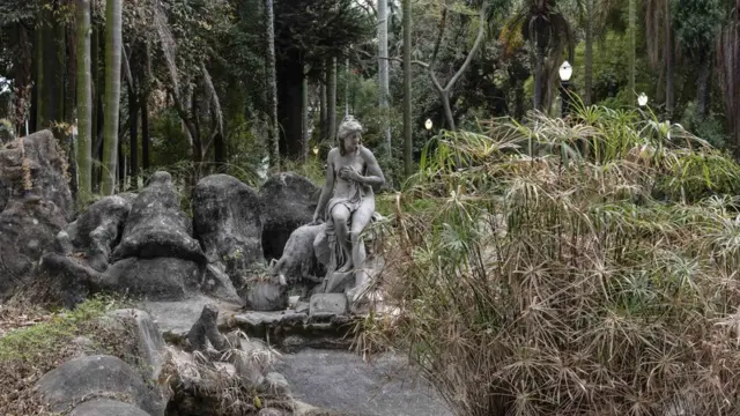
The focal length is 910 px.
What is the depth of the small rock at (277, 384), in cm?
700.0
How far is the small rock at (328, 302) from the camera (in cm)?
891.4
